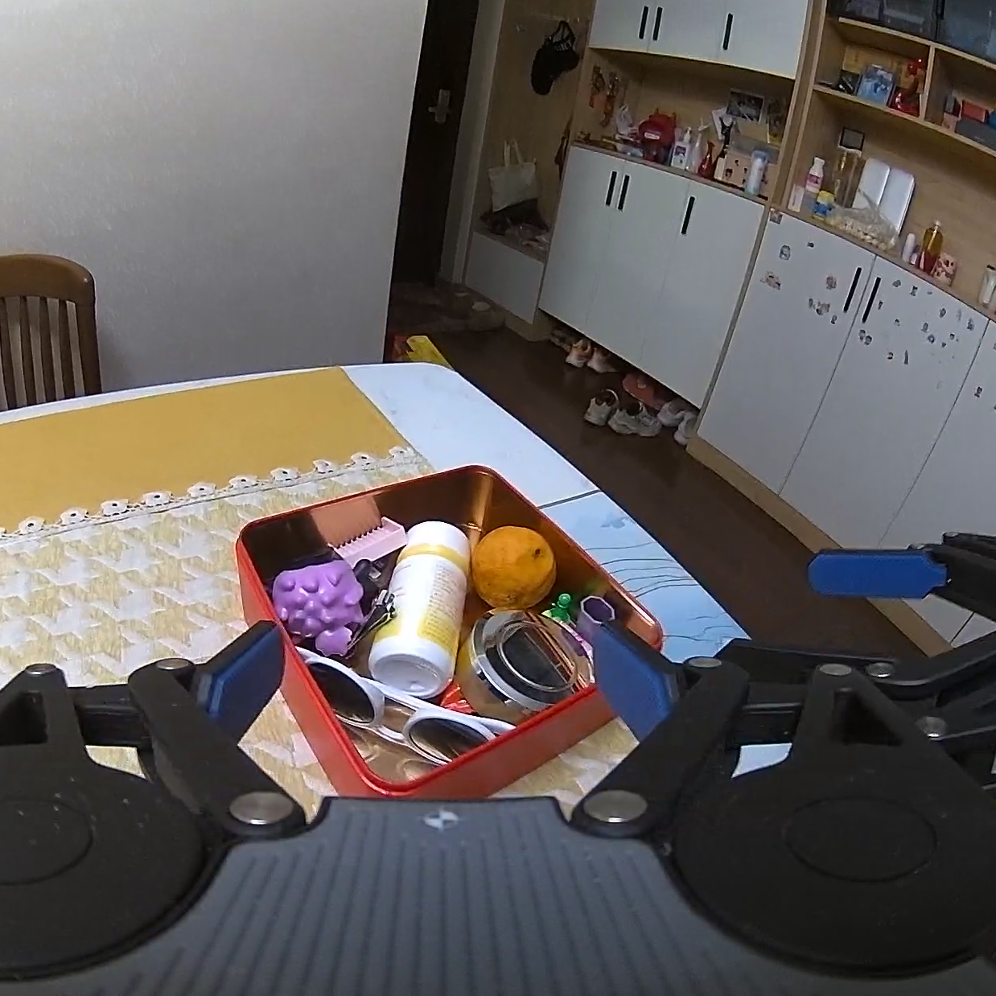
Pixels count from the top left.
Not the length, the width: how wide is the white bottle located at <412, 652> in centimetres?
roughly 3.9 centimetres

Which object lies further away from the lens, the white bottle located at <412, 652> or the red box located at <470, 496>?
the red box

If I drew a straight line from the white bottle located at <412, 652> to the red box located at <470, 496>, how long would it be in centimetres?
roughly 15.7 centimetres

